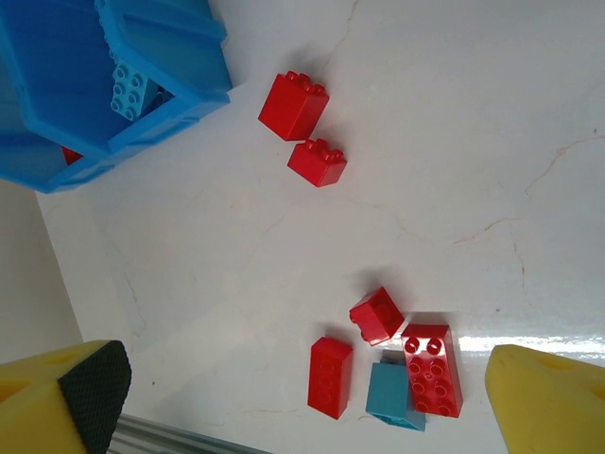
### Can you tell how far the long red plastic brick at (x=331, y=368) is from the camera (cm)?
Estimated at 31.5 centimetres.

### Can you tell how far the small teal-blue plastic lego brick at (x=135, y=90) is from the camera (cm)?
Estimated at 33.3 centimetres.

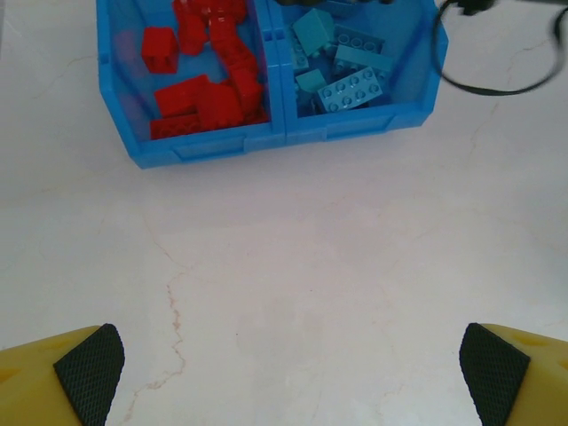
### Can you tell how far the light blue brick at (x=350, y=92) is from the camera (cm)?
Estimated at 35.9 centimetres.

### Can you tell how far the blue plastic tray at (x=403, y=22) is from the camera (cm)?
Estimated at 35.7 centimetres.

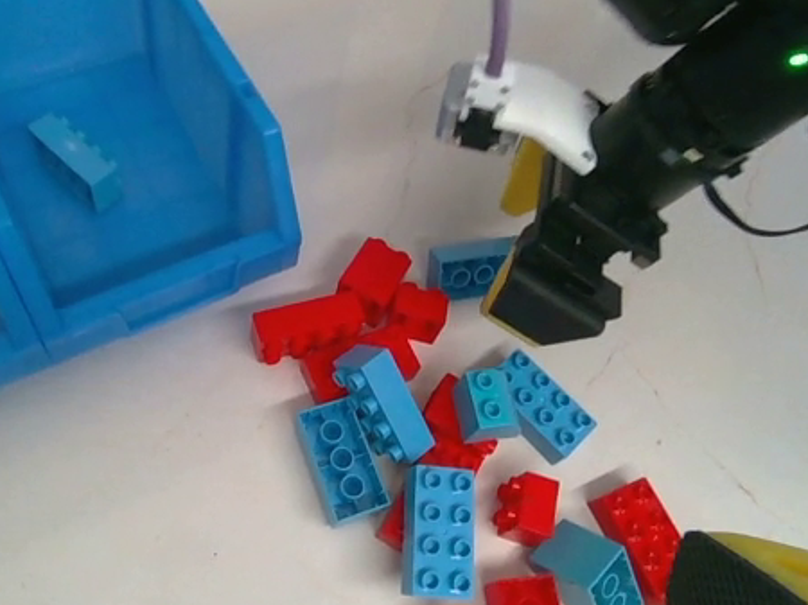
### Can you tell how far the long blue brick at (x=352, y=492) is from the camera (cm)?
Estimated at 38.9 centimetres.

